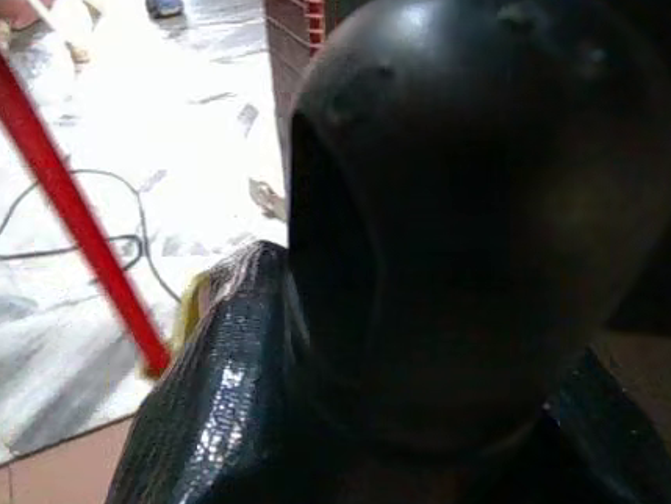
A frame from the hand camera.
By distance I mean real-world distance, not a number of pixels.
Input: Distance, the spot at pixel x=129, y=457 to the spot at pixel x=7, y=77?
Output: 440 mm
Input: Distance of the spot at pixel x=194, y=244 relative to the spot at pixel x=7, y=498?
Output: 599 mm
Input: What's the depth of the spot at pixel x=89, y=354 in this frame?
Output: 1133 mm
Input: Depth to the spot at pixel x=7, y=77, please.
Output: 423 mm
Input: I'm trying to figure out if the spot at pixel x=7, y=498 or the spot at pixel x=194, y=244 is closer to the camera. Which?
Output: the spot at pixel x=7, y=498
